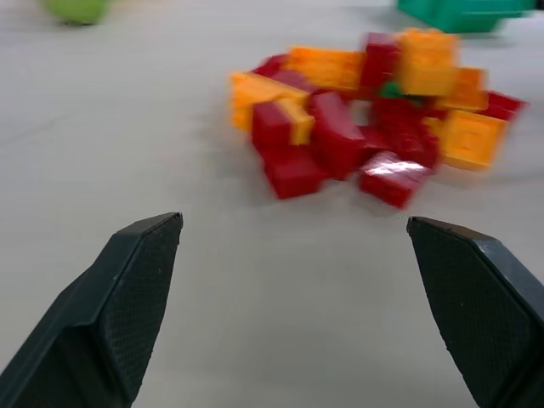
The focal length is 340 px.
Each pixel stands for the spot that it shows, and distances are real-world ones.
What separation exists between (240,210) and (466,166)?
6.24 inches

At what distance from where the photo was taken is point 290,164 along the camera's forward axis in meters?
0.204

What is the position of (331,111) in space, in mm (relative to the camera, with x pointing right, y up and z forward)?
(38, 59, 212)

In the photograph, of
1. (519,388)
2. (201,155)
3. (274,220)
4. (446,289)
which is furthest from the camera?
(201,155)

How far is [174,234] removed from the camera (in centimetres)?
9.7

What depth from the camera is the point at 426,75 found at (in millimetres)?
237

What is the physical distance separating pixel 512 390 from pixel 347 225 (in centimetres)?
13.3

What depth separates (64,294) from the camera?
0.202 ft

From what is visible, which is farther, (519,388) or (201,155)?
(201,155)

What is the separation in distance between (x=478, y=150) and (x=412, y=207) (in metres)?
0.067

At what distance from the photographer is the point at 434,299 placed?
8.6 centimetres

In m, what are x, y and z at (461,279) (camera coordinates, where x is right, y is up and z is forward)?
(0.043, -0.017, 0.075)

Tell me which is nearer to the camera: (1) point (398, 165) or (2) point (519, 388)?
(2) point (519, 388)

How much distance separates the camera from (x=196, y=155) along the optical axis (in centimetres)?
23.5

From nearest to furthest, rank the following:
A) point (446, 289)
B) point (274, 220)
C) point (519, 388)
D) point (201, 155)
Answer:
point (519, 388)
point (446, 289)
point (274, 220)
point (201, 155)

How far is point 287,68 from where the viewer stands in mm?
283

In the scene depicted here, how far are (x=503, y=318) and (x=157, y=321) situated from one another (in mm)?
74

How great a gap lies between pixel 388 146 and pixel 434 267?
5.75 inches

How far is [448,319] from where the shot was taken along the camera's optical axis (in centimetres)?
7.8

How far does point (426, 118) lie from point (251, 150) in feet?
0.438

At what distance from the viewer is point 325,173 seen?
202 mm

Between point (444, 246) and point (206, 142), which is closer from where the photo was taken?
point (444, 246)

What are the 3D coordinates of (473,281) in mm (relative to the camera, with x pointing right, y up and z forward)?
(43, -17, 71)
